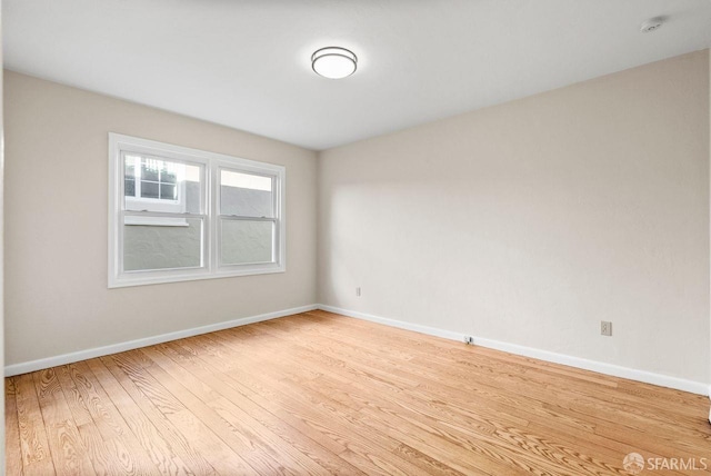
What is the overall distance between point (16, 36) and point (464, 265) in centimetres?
412

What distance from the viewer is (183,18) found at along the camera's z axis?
6.93 ft

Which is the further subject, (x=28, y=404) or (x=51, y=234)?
(x=51, y=234)

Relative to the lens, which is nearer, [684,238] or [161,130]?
[684,238]

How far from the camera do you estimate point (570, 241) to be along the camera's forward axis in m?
2.96

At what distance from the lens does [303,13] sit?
208cm

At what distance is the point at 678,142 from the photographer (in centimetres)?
252

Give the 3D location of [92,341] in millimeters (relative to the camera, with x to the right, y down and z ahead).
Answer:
(-2449, 968, 3113)

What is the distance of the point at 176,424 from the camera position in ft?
6.78

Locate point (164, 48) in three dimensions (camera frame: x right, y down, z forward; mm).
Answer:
(-1378, -1370, 2416)

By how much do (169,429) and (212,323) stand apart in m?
2.05

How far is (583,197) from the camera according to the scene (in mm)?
2898

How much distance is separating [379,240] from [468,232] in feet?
3.98

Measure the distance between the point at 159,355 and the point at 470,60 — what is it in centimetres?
375

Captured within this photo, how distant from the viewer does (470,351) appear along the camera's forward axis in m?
3.30

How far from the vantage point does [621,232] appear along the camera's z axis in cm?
273

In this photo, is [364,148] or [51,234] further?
[364,148]

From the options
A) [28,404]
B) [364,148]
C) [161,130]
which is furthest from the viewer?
[364,148]

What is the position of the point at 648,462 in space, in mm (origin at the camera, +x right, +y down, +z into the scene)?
(1531, 1171, 1747)

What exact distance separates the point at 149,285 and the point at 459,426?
3205 mm

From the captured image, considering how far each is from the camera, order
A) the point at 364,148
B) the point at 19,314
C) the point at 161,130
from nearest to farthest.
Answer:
the point at 19,314
the point at 161,130
the point at 364,148

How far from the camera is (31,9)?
2.04 metres

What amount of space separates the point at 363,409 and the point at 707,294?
262 centimetres
